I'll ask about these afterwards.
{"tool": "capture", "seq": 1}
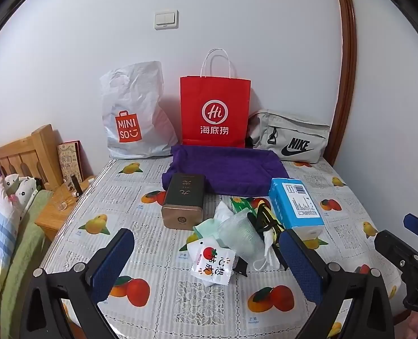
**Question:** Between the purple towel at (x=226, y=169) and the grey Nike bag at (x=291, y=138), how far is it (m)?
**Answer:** 0.276 m

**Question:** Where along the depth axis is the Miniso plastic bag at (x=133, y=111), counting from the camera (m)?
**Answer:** 0.461 m

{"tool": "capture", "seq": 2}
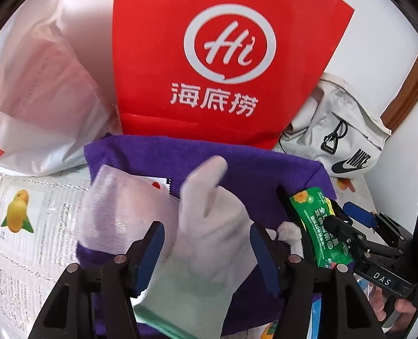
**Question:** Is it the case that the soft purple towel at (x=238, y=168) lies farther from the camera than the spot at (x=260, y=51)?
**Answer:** Yes

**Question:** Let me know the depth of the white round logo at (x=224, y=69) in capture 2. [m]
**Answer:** 0.150 m

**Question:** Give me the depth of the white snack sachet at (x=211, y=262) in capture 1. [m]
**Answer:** 0.245 m

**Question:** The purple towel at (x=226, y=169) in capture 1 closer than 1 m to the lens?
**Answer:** Yes

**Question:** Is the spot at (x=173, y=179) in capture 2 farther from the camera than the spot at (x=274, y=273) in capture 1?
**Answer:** No

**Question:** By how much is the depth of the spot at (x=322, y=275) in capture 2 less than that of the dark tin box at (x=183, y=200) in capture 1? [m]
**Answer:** 0.271 m

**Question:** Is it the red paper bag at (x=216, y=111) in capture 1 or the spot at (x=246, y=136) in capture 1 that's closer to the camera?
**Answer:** The red paper bag at (x=216, y=111) in capture 1

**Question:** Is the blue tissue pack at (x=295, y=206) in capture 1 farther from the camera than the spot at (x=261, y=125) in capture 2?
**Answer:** Yes

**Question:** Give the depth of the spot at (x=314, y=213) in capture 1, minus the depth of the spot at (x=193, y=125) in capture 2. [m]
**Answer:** 0.109 m

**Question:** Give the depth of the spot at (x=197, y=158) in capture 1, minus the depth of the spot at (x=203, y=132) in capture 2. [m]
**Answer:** 0.363 m

